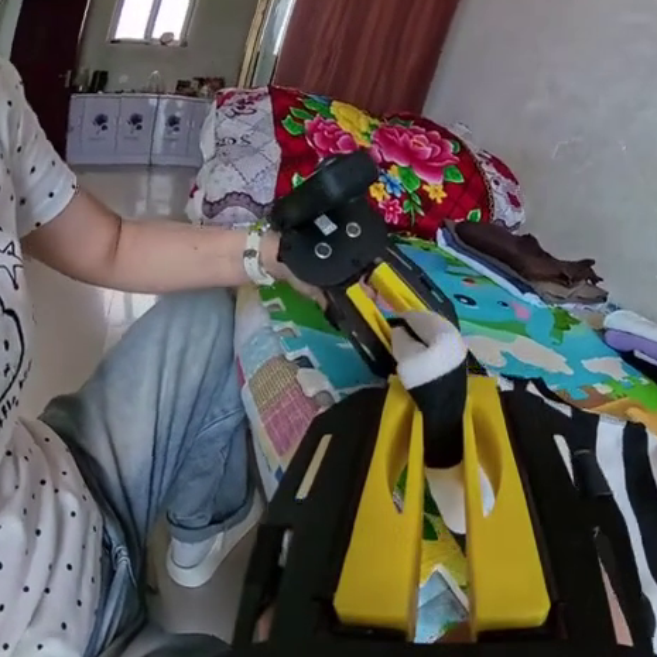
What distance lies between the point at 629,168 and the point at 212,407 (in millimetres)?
1216

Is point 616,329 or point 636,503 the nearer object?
point 636,503

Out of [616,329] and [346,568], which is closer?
[346,568]

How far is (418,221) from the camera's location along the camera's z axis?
41.20 inches

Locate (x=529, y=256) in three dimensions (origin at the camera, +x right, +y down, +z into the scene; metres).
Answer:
(0.476, -0.187, 0.875)

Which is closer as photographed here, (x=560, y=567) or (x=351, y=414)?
(x=560, y=567)

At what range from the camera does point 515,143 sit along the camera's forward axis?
50.05 inches

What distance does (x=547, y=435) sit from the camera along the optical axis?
80 millimetres

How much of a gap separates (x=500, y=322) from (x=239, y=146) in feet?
2.44

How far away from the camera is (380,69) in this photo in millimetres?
1544

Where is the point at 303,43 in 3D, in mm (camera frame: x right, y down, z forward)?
(-169, -1126, 1404)

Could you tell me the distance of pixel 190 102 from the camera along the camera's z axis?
401.4cm

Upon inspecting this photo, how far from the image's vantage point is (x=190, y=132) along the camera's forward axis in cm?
417.5

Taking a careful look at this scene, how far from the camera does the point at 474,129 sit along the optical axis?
4.755 feet

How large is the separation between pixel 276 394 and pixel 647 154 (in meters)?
1.15

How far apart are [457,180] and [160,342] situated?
0.94 meters

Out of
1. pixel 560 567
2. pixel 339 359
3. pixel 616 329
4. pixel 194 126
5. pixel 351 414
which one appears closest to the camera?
pixel 560 567

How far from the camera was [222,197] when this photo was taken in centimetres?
85.6

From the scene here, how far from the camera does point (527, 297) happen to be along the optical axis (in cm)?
80.8

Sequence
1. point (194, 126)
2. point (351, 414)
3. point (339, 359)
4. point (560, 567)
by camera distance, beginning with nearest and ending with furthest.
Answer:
point (560, 567)
point (351, 414)
point (339, 359)
point (194, 126)

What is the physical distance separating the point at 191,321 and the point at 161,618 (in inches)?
22.72

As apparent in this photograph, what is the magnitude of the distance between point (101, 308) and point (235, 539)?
1.48 m

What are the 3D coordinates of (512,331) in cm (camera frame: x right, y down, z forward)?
(32.4, 0.0, 65.5)
